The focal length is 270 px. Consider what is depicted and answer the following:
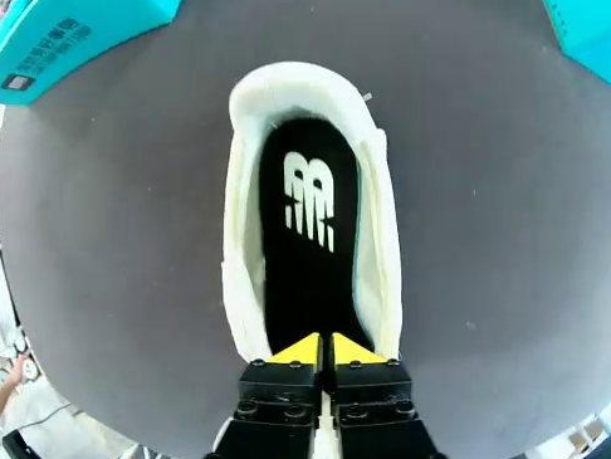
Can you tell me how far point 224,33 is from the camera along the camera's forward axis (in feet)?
0.580

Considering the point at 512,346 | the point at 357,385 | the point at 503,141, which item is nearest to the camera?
the point at 357,385

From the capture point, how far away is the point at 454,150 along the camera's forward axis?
17.3 centimetres

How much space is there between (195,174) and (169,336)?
16.8 centimetres

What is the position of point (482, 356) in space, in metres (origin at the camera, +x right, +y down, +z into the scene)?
(0.175, 0.128, 0.200)

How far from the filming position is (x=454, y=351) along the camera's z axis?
202 millimetres

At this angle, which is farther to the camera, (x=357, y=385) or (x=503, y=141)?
(x=503, y=141)

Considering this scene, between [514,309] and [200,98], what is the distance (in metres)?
0.343

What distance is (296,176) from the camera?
14.5 cm

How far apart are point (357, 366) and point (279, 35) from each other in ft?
0.749

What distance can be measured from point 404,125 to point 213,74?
15.9 cm

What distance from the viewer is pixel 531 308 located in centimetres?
18.5

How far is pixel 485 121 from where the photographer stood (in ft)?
0.540

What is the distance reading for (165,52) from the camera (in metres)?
0.184

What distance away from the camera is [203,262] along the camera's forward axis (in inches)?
8.38

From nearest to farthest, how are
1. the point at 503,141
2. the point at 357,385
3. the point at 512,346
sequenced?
the point at 357,385
the point at 503,141
the point at 512,346

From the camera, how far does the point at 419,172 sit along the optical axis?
18.0 cm

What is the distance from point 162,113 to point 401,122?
200 mm

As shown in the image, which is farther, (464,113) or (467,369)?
(467,369)

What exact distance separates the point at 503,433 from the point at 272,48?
553 mm

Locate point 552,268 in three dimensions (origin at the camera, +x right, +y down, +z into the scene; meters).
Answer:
(0.244, 0.037, 0.175)

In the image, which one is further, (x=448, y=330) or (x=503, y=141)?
(x=448, y=330)

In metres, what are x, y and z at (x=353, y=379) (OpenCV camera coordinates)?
(0.015, 0.048, 0.074)
